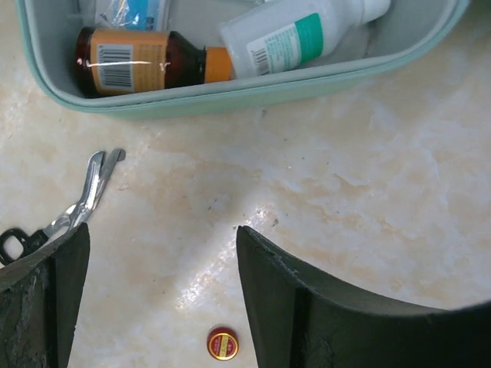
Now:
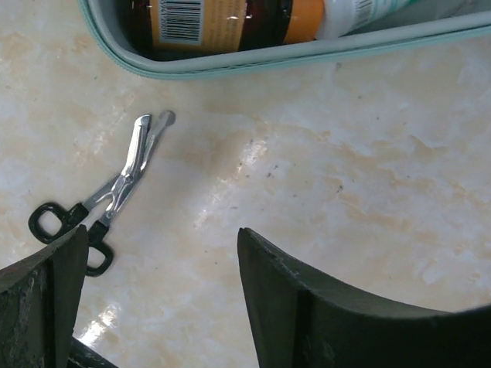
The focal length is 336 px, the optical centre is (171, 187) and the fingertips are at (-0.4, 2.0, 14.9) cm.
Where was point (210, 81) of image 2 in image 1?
[155, 123]
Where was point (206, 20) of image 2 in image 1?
[135, 70]
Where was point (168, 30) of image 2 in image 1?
[106, 78]
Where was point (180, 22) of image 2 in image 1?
[115, 72]
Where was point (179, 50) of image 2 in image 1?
[117, 94]
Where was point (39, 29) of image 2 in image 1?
[17, 80]
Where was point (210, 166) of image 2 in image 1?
[156, 198]
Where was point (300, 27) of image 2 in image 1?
[214, 78]
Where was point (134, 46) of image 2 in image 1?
[83, 93]
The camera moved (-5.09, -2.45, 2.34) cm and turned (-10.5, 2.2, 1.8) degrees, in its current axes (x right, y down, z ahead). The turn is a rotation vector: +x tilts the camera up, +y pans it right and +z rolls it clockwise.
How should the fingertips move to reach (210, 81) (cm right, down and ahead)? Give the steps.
In image 1: (155, 123)
Lens distortion: small
Without the rotation = (155, 123) rotated by (10.5, -2.2, -1.8) degrees = (138, 57)
Parallax in x = 138 - 210 = -72 px
Pixels from centre = 138 - 171 = -33 px
Depth = (focal length × move right - pixels from centre × move ahead) / parallax = (336 × (-5.09) - (-33) × 2.34) / (-72) = (-1710.24 - (-77.22)) / (-72) = -1633.02 / (-72) = 22.7 cm
Right of the camera = (x - centre x) × depth / focal length = (210 - 171) × 22.7 / 336 = 2.6 cm
Down from the camera = (y - centre y) × depth / focal length = (81 - 187) × 22.7 / 336 = -7.2 cm
From the fingertips = (right, down, depth) - fingertips = (2.6, -7.2, 22.7) - (-0.4, 2.0, 14.9) = (3.0, -9.2, 7.8) cm
Between the fingers? no
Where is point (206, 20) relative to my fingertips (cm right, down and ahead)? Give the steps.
In image 1: (135, 70)
Lens distortion: small
Without the rotation = (135, 70) rotated by (10.5, -2.2, -1.8) degrees = (113, -4)
Parallax in x = 113 - 206 = -93 px
Pixels from centre = 113 - 171 = -58 px
Depth = (focal length × move right - pixels from centre × move ahead) / parallax = (336 × (-5.09) - (-58) × 2.34) / (-93) = (-1710.24 - (-135.72)) / (-93) = -1574.52 / (-93) = 16.9 cm
Right of the camera = (x - centre x) × depth / focal length = (206 - 171) × 16.9 / 336 = 1.8 cm
Down from the camera = (y - centre y) × depth / focal length = (20 - 187) × 16.9 / 336 = -8.4 cm
From the fingertips = (right, down, depth) - fingertips = (1.8, -8.4, 16.9) - (-0.4, 2.0, 14.9) = (2.2, -10.4, 2.0) cm
Between the fingers? no
